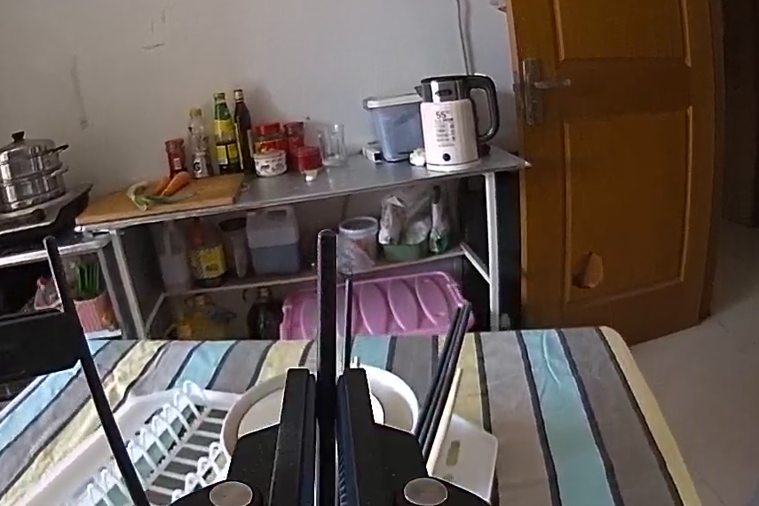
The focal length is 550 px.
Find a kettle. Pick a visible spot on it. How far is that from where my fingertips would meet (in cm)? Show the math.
Where the fingertips would meet: pixel (323, 400), depth ≈ 12.9 cm
Kettle: pixel (454, 139), depth ≈ 133.8 cm
Forward = object depth − fingertip depth = 133.8 − 12.9 = 120.9 cm
Right of the fingertips ≈ 33.9 cm
Down from the fingertips ≈ -31.4 cm
Distance = √(forward² + right² + down²) = √(120.9² + 33.9² + (-31.4)²) = 129.4 cm
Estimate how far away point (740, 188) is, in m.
2.377
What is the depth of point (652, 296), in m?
1.636
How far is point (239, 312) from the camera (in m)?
1.836
